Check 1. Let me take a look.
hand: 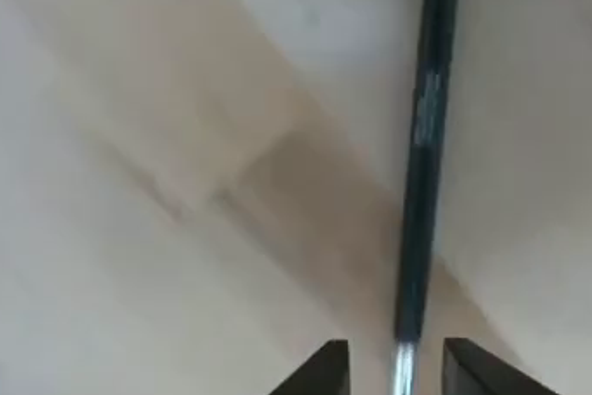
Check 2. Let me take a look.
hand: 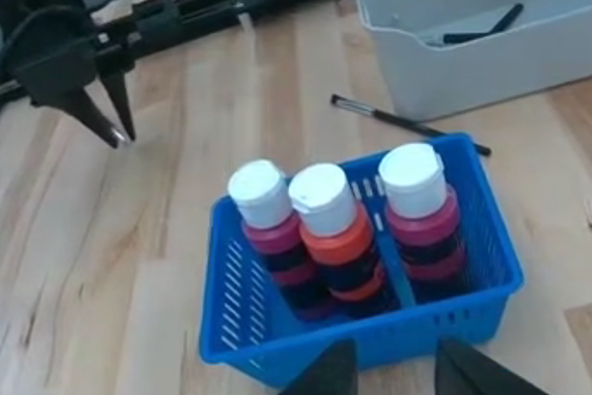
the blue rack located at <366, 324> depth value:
9.8 inches
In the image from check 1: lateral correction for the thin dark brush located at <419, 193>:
Right by 0.1 inches
